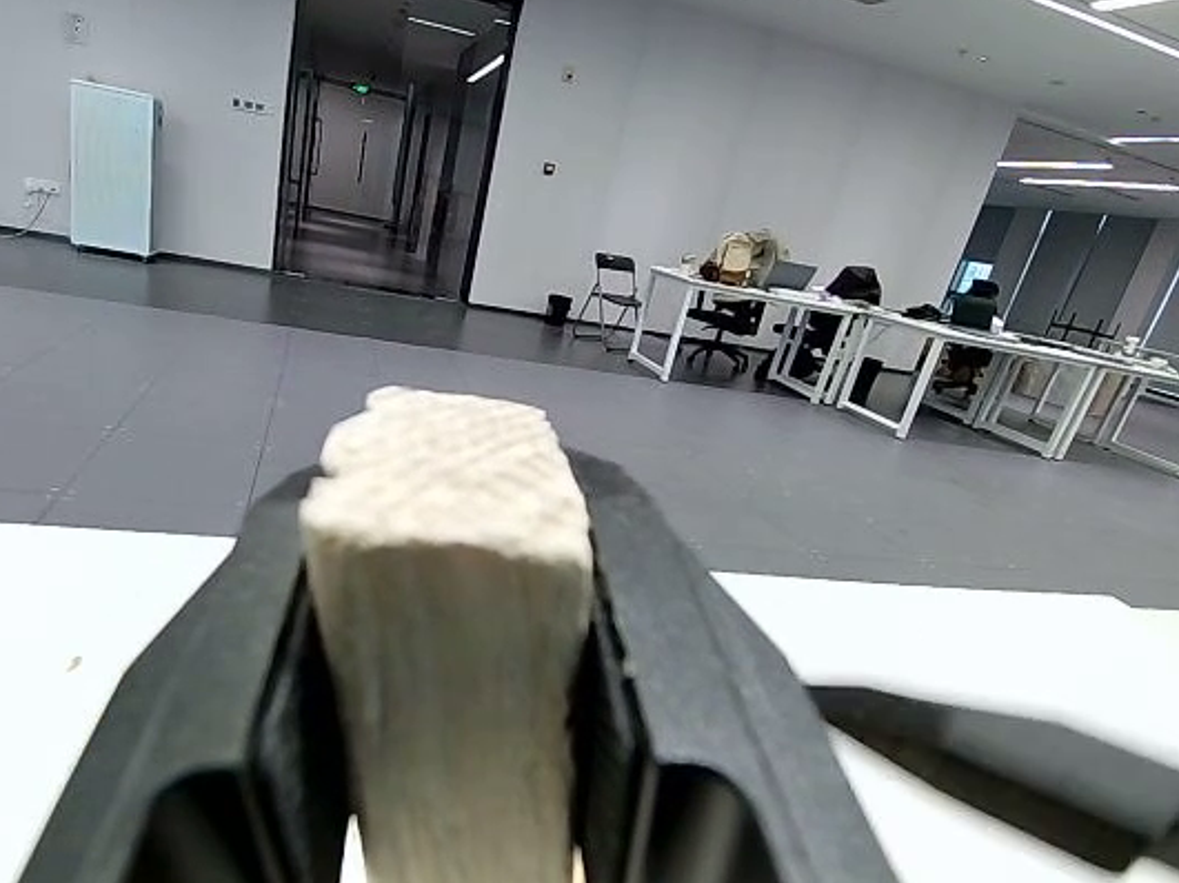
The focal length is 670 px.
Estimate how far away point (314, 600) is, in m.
0.062
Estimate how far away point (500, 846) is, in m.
0.070
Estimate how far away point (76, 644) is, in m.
0.318
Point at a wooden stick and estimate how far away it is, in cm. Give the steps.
Location: (447, 513)
Edge pixels: (334, 674), (573, 674)
Apparent span = 573 - 334 = 239 px
Real span ≈ 2.2 cm
Distance from the camera = focal length * real span / apparent span = 670 * 2.2 / 239 = 6.2 cm
